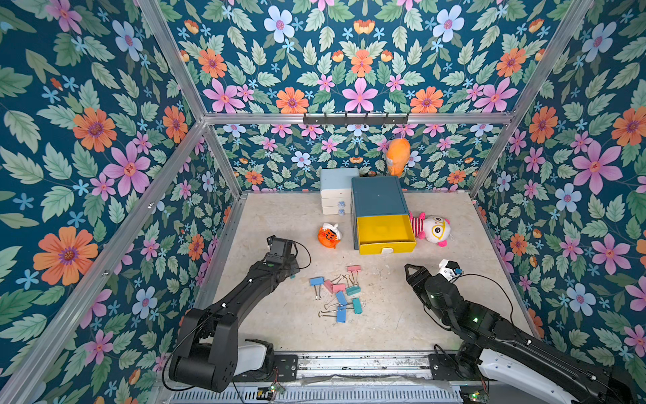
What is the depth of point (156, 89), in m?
0.75
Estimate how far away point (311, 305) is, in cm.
88.3
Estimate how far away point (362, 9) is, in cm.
70.3
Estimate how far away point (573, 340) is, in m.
0.74
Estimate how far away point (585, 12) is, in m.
0.69
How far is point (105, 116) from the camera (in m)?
0.59
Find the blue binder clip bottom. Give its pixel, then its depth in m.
(341, 311), 0.845 m
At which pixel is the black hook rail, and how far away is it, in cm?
(386, 119), 94.1 cm
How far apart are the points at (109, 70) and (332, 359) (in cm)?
98.5
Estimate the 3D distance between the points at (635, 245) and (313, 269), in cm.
91.0
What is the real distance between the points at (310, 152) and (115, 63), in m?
0.65
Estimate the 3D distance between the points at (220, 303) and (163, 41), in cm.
80.2
